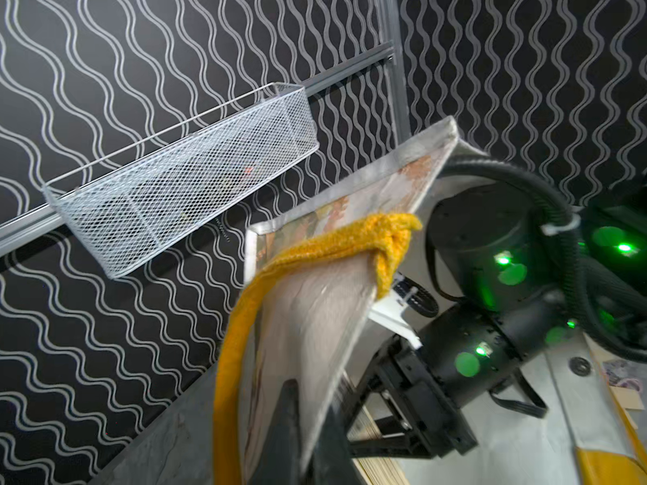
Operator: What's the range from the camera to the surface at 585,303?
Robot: 7 inches
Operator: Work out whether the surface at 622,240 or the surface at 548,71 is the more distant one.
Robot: the surface at 548,71
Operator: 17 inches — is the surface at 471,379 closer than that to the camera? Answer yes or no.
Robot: yes
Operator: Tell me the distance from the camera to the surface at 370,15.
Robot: 25 inches
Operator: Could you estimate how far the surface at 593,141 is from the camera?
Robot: 22 inches
